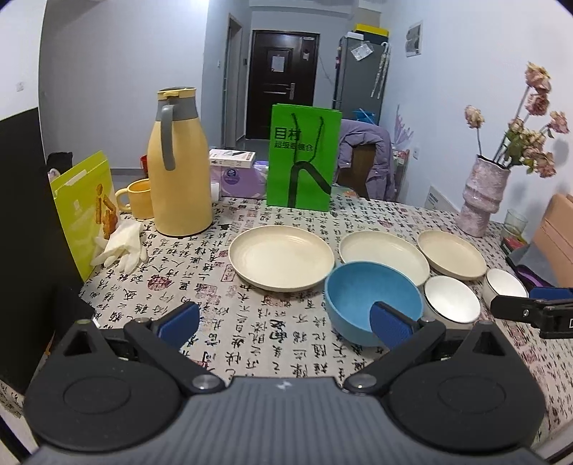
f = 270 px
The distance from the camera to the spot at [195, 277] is 465 mm.
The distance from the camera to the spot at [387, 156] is 1295 mm.
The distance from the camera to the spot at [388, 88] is 2546 mm.
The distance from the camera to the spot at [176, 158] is 478 mm.
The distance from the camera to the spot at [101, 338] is 70 mm.
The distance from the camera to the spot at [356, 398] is 53 mm.
